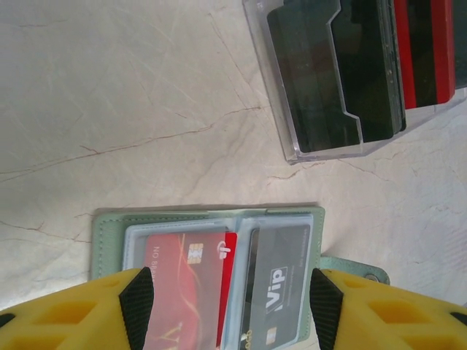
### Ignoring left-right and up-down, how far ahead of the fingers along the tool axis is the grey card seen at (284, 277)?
7.4 cm.

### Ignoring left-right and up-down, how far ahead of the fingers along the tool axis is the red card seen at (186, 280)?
4.2 cm.

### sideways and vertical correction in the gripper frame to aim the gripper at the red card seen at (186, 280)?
Left: 2.3 cm / down: 4.2 cm.

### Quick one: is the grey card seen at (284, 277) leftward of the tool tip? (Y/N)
N.

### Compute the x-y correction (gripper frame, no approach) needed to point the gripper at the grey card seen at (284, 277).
Right: 3.7 cm / down: 7.3 cm.

